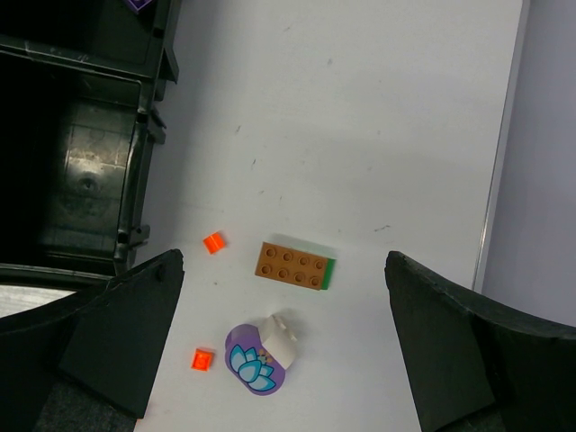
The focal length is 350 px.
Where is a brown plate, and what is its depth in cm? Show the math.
Pixel: (290, 266)
Endpoints: (290, 284), (298, 250)
Size in pixels = √((298 - 290)² + (284 - 250)²) = 35 px
True size ≈ 3.2 cm
Distance from the camera = focal length × true size / size in pixels = 350 × 3.2 / 35 = 32.0 cm
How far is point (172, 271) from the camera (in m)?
0.138
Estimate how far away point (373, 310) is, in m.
0.376
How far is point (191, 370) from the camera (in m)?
0.340
